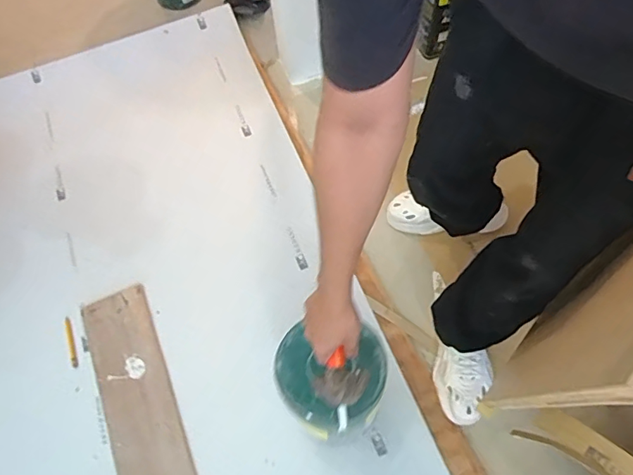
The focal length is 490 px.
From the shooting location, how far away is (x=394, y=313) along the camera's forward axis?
1045 millimetres

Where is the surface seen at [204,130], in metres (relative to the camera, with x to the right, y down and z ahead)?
(-0.303, -0.289, 1.312)

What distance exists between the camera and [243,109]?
1.346 m

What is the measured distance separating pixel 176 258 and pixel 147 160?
29.9cm

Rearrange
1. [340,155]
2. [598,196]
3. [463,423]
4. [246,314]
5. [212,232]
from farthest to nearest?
[212,232] → [246,314] → [463,423] → [598,196] → [340,155]

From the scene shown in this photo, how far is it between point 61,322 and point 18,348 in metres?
0.092

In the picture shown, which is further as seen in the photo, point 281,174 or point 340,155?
point 281,174

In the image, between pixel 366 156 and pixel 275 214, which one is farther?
pixel 275 214

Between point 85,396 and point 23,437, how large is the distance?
0.415ft

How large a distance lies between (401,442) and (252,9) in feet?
4.266

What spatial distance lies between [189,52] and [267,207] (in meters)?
0.579

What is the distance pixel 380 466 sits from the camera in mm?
919

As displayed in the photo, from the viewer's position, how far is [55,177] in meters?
1.255

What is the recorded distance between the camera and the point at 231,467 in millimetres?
923

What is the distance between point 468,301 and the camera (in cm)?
86.0

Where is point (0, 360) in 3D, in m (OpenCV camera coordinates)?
(-0.648, 0.253, 0.999)

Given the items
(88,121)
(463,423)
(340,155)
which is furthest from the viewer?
(88,121)

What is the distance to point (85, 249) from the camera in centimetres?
116.1

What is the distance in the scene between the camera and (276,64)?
1.417 m

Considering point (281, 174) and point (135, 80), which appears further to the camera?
point (135, 80)

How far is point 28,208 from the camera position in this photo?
120.0cm

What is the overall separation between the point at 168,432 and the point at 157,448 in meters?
0.032

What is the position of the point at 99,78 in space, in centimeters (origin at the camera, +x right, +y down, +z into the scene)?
(-61.8, -45.0, 138.3)
